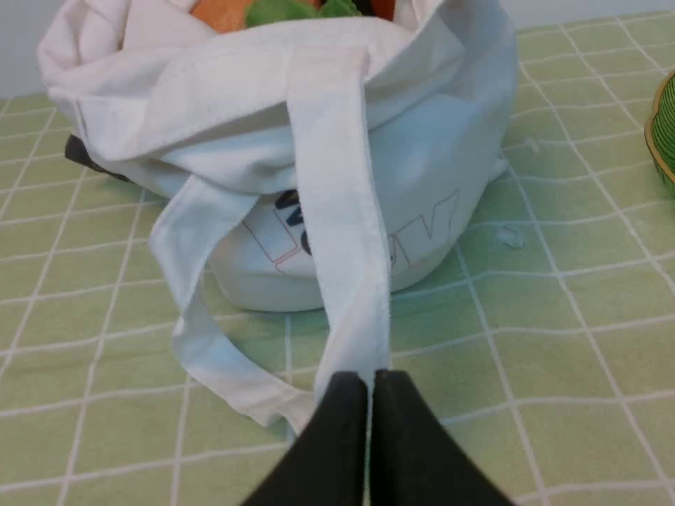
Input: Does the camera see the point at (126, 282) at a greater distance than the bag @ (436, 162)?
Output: yes
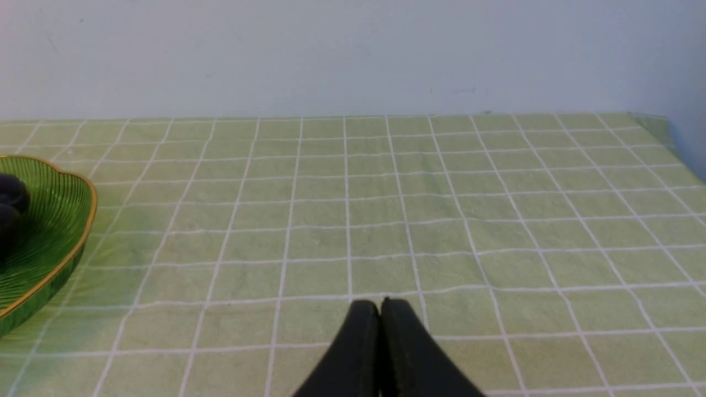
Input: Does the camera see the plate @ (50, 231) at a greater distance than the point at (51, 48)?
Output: no
